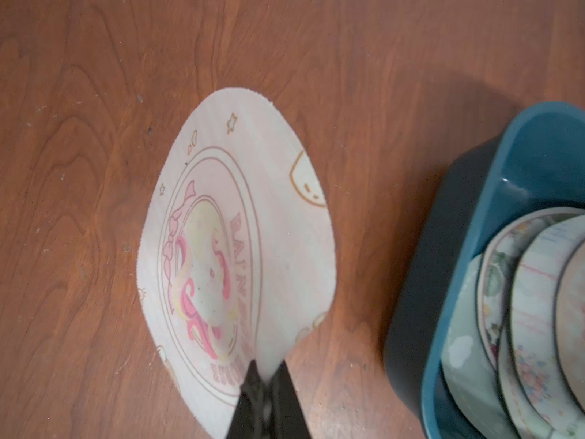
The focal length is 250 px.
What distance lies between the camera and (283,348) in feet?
0.287

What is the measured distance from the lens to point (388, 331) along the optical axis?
0.738ft

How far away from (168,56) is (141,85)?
1.28 inches

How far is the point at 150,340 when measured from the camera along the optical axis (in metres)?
0.179

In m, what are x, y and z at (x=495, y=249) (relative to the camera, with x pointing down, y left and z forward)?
(0.027, -0.189, 0.252)

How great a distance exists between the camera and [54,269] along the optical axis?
6.60 inches

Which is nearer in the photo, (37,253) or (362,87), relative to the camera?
(37,253)

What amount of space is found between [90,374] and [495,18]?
1.593 feet

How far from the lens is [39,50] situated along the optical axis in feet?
0.586

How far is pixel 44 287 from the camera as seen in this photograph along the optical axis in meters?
0.165

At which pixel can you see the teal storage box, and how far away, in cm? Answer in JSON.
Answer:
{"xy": [550, 152], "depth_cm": 22.4}

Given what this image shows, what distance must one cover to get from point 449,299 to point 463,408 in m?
0.131

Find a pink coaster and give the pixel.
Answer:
(238,236)

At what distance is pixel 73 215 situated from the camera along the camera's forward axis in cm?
17.3

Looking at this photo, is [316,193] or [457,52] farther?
[457,52]

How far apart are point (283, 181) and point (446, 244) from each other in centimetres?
16.3

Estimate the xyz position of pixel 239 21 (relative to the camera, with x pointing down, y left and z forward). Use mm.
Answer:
(-163, 48, 217)

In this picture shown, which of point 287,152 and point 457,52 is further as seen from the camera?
point 457,52

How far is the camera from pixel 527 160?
0.238 meters
